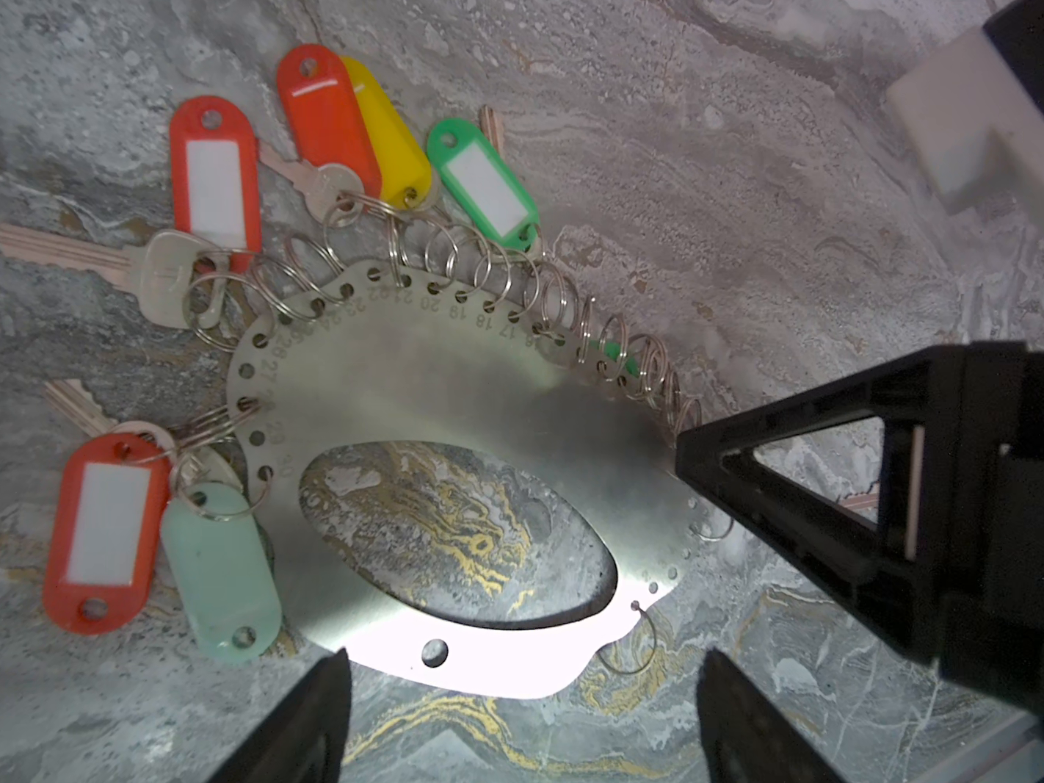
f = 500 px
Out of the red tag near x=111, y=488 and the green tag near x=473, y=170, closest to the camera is the red tag.
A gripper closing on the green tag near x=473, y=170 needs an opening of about 22mm.
